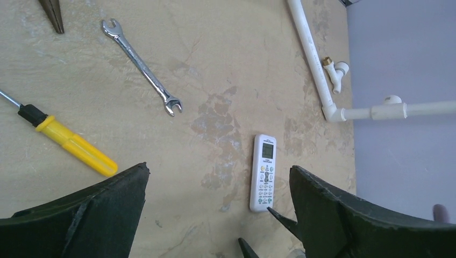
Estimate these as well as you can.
How far is it, along the gripper's heading, from the fingertips to the white remote control? Give it in inches. Round it. Return JSON.
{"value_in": 5}
Along the approach axis only, how far from the fingertips to the silver wrench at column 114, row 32? Give it in inches. Round it. Return JSON.
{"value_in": 7}
How far would the fingers have to move in a straight line to touch the yellow screwdriver? Give it in inches. Round it. Return JSON.
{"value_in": 7}
